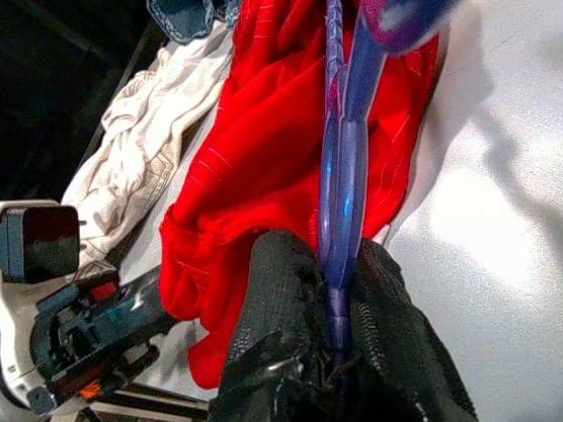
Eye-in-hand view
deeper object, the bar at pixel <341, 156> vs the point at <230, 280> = point at <230, 280>
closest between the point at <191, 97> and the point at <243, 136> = point at <243, 136>
